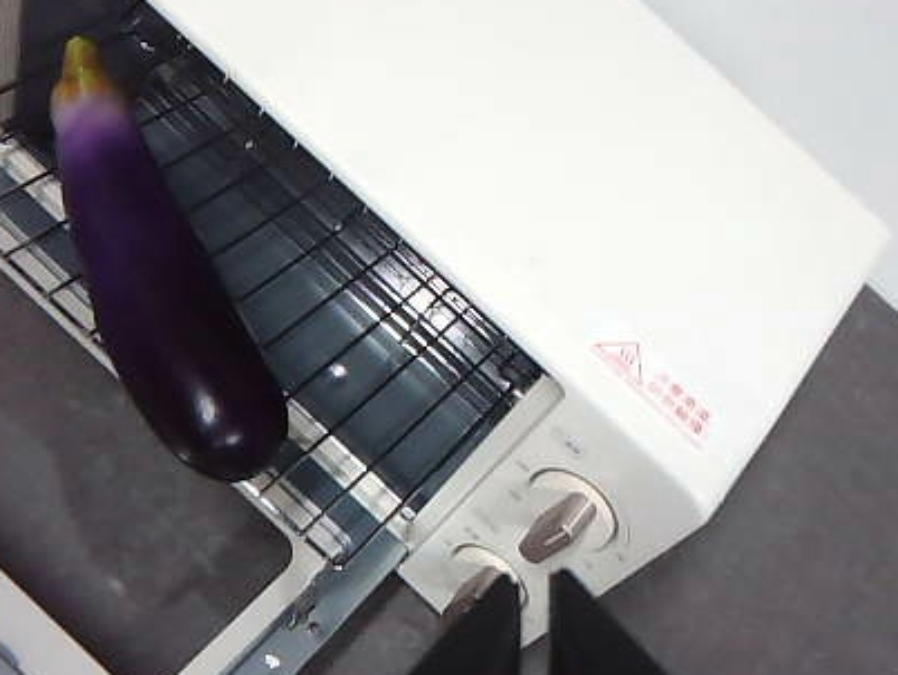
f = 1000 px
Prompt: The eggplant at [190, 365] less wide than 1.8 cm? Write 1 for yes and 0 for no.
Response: 0

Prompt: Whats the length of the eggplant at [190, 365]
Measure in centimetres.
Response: 16.6 cm or so.

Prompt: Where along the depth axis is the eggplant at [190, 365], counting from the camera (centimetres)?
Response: 36.0 cm from the camera.

